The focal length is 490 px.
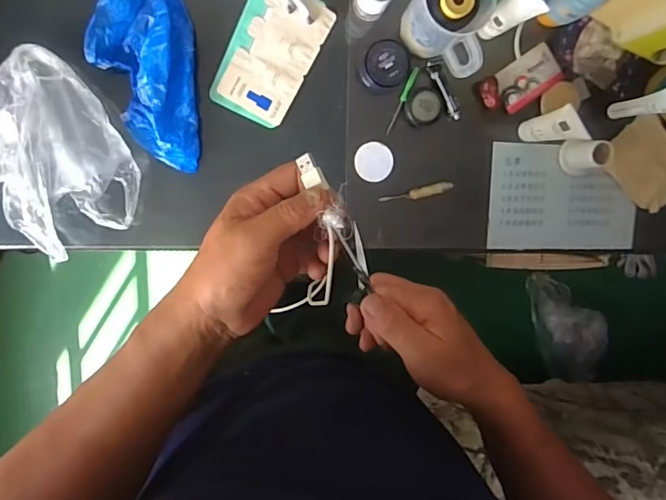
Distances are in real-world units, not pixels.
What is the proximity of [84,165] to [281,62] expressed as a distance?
264 millimetres

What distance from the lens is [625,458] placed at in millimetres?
1039

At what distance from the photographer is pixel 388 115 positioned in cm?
63.3

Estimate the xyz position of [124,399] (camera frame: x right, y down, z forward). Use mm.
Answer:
(-141, 101, 333)

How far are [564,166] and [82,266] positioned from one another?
52.07 inches

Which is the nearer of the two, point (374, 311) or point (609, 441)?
point (374, 311)

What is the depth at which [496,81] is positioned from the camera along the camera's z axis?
627 millimetres

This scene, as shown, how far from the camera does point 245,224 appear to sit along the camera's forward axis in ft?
1.08

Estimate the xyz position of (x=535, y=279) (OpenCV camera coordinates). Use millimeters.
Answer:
(637, 93, 1557)

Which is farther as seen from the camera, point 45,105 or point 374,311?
point 45,105

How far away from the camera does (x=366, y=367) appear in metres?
0.46

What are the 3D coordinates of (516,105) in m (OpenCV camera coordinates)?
(0.239, -0.187, 0.642)

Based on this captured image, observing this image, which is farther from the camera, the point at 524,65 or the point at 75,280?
the point at 75,280

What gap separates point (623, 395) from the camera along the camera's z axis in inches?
53.38

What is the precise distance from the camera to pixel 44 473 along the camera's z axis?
1.051 ft

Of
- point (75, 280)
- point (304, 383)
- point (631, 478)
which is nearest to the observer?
point (304, 383)

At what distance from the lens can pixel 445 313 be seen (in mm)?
385

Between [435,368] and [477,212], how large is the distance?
1.150 ft

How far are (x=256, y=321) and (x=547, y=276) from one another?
1.41m

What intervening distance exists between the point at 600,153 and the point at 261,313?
19.45 inches

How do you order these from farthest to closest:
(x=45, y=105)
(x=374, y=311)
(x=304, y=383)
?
1. (x=45, y=105)
2. (x=304, y=383)
3. (x=374, y=311)

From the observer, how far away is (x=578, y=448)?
1.08m

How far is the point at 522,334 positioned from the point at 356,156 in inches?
45.99
